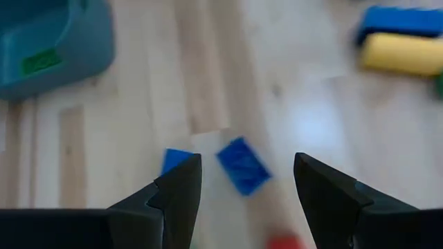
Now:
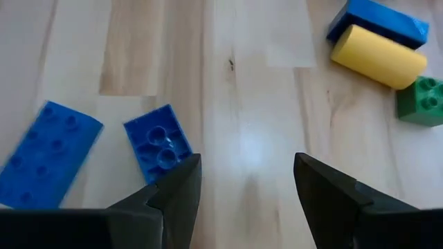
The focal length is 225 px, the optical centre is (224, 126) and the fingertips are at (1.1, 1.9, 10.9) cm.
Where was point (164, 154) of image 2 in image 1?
[249, 174]
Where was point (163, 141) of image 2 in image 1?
[245, 164]
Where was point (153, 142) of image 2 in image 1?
[239, 166]
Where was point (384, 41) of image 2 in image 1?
[406, 39]
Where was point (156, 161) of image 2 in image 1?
[245, 181]
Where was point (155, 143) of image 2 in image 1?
[240, 166]
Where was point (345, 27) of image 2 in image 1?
[367, 34]
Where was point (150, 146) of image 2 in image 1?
[238, 169]
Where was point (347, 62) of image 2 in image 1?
[375, 64]
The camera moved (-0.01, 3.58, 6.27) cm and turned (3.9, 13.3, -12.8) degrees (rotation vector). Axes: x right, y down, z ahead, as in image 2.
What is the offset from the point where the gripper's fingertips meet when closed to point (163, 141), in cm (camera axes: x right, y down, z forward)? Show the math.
Match in image 1: (245, 164)
Lens distortion: small
Corrected for the turn = (245, 164) rotated by (-3.9, -13.3, 12.8) degrees = (182, 178)
Parallax in y = 178 - 141 = 37 px
Pixels from centre = 178 - 126 = 52 px
Depth = (focal length * move down - pixels from centre * move ahead) / parallax = (225 * 3.58 - 52 * 6.27) / 37 = (805.5 - 326.04) / 37 = 479.46 / 37 = 13.0 cm
Right of the camera = (x - centre x) * depth / focal length = (163 - 224) * 13.0 / 225 = -3.5 cm
Down from the camera = (y - centre y) * depth / focal length = (141 - 126) * 13.0 / 225 = 0.9 cm
Offset = (right, down, depth) - fingertips = (-3.5, 0.9, 13.0) - (1.1, 1.9, 10.9) = (-4.6, -1.0, 2.1) cm
Between the fingers? no
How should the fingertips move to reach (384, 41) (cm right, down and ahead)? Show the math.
Match in image 1: (406, 39)
Lens distortion: small
Corrected for the turn = (406, 39) rotated by (-3.9, -13.3, 12.8) degrees = (340, 97)
Parallax in y = 97 - 41 = 56 px
Pixels from centre = 97 - 126 = -29 px
Depth = (focal length * move down - pixels from centre * move ahead) / parallax = (225 * 3.58 - (-29) * 6.27) / 56 = (805.5 - (-181.83)) / 56 = 987.33 / 56 = 17.6 cm
Right of the camera: about 12.7 cm
Down from the camera: about -6.7 cm
Offset = (right, down, depth) - fingertips = (12.7, -6.7, 17.6) - (1.1, 1.9, 10.9) = (11.6, -8.6, 6.7) cm
Between the fingers? no
